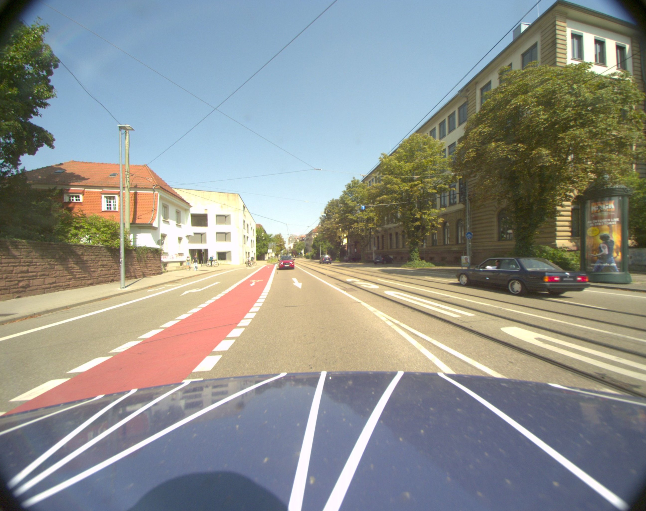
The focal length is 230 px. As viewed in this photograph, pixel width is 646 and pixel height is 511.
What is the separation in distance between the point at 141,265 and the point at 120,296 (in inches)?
321

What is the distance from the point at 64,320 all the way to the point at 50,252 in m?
6.32

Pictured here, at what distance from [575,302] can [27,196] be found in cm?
2427

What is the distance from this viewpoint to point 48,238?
36.9 ft

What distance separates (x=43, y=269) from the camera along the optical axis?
1025 cm

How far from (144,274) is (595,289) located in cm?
2473

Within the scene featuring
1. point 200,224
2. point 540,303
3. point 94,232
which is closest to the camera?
point 540,303

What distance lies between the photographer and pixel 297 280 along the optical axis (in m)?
15.5

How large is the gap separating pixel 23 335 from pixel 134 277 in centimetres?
1277

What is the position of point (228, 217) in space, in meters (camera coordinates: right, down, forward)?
(-18.41, -7.80, 43.47)

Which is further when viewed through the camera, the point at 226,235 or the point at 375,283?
the point at 226,235

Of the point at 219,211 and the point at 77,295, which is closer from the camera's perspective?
the point at 77,295

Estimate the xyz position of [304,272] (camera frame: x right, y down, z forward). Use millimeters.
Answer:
(-1857, 1380, 21770)

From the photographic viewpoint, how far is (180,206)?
1027 inches

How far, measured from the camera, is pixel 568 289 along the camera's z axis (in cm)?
637

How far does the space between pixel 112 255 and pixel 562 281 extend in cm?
2188

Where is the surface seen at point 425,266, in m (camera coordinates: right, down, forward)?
(10.69, 0.88, 24.04)

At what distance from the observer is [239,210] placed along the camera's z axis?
4350 centimetres

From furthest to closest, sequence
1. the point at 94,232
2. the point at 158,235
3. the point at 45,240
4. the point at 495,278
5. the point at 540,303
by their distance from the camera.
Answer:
the point at 158,235 > the point at 94,232 > the point at 45,240 > the point at 495,278 > the point at 540,303

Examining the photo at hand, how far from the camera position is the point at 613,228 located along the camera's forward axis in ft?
34.0

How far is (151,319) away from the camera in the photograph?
6704mm

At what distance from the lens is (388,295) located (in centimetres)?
897

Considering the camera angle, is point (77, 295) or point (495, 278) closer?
point (495, 278)
